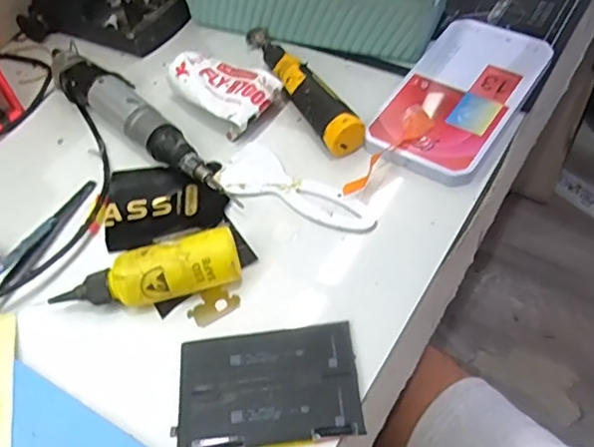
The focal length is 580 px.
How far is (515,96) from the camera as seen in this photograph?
44.7 centimetres

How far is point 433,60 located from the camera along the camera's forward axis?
483 mm

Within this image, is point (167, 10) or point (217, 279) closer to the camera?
point (217, 279)

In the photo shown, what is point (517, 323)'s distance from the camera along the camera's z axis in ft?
3.84

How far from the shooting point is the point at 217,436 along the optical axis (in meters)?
0.32

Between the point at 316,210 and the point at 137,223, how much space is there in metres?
0.13

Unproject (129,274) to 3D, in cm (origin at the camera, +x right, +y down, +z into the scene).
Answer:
(-10.5, 3.2, 35.9)

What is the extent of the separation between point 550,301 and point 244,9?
3.122 feet

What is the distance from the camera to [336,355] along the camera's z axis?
0.34 metres

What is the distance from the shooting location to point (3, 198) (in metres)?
0.46

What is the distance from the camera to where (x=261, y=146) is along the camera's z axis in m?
0.46

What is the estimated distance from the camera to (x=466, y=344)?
1.17 m

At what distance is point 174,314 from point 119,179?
134 millimetres

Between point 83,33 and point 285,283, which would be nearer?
point 285,283

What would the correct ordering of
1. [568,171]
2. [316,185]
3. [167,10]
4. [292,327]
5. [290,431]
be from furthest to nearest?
[568,171]
[167,10]
[316,185]
[292,327]
[290,431]

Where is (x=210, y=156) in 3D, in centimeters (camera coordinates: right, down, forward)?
(-6.9, -5.4, 46.1)

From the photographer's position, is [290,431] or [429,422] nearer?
[290,431]

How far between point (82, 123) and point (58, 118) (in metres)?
0.02

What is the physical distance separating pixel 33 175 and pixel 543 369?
3.304ft

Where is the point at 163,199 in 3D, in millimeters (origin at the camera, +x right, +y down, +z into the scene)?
(-101, -18, 436)

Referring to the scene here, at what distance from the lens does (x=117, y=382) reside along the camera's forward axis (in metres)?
0.35

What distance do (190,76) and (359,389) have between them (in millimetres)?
291

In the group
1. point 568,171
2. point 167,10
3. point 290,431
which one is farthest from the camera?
point 568,171
